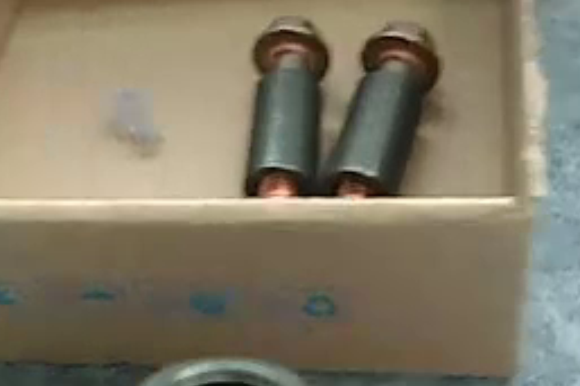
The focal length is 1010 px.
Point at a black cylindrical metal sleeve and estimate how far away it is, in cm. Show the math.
Position in the image: (380, 132)
Edge pixels: (347, 120), (414, 140)
Size in the image = √((414 − 347)² + (140 − 120)²) = 70 px
Actual size ≈ 1.6 cm
Depth = focal length × actual size ÷ size in the image = 1010 × 1.6 ÷ 70 = 23.1 cm
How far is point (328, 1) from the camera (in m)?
0.293
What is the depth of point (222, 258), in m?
0.190
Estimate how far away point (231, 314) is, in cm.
20.5
